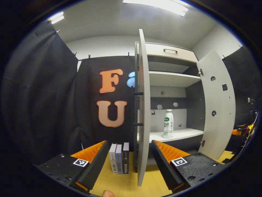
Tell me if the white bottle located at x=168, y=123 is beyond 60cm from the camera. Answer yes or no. no
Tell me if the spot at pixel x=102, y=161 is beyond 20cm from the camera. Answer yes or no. no
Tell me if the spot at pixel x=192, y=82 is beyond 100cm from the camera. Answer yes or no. no
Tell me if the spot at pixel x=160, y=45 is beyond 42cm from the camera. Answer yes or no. yes
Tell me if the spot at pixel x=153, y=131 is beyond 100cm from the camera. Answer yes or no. no
